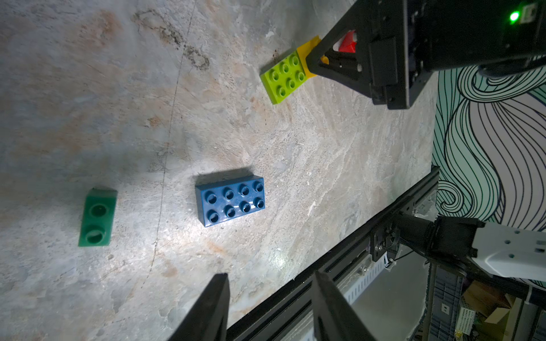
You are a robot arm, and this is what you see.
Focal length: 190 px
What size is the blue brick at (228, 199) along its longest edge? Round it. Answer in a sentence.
The object referred to as the blue brick at (228, 199) is roughly 6 cm long.
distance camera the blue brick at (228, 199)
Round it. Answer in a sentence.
Relative to the camera, the blue brick at (228, 199) sits at a depth of 17 cm.
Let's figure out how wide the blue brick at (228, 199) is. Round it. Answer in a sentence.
To grasp the blue brick at (228, 199), the gripper must open about 3 cm.
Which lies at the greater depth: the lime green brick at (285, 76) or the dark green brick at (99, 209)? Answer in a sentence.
In this photo, of the lime green brick at (285, 76) and the dark green brick at (99, 209), the more distant one is the lime green brick.
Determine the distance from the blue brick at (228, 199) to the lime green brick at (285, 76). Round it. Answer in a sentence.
The blue brick at (228, 199) and the lime green brick at (285, 76) sit about 13 cm from each other.
